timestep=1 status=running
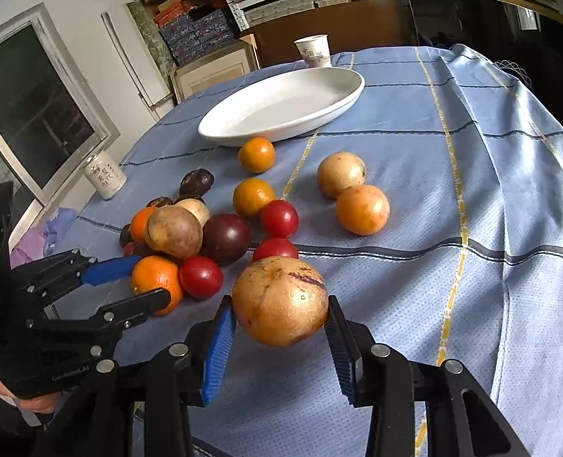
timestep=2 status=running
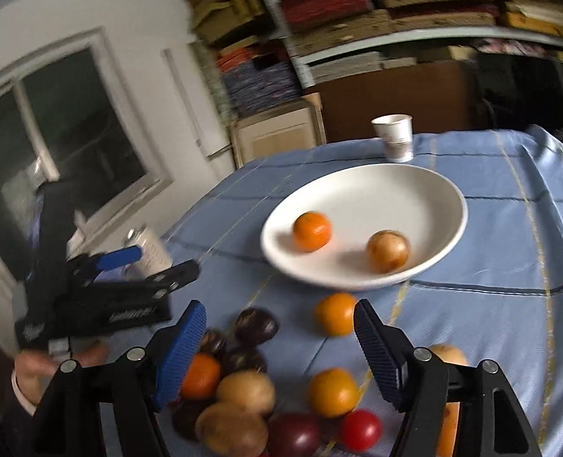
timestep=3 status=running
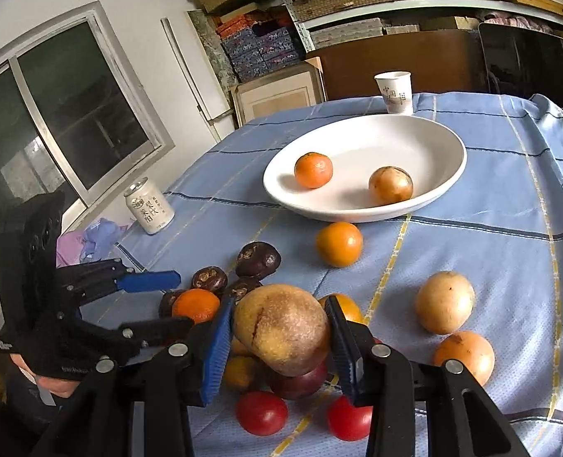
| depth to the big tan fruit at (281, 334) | 8.9 centimeters. |
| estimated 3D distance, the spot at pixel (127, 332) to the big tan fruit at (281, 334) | 11.3 centimeters. |
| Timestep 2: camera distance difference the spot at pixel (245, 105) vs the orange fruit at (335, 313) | 142.0 centimeters. |
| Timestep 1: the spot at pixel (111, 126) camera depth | 118.3 centimeters. |
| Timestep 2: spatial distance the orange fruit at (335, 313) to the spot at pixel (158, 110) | 153.8 centimeters. |
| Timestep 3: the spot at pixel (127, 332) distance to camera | 13.4 centimeters. |
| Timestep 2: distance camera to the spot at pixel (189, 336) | 9.5 centimeters. |
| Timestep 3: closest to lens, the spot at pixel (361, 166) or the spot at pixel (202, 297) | The spot at pixel (202, 297). |
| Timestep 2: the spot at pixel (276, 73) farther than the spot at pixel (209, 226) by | 86.9 centimeters. |
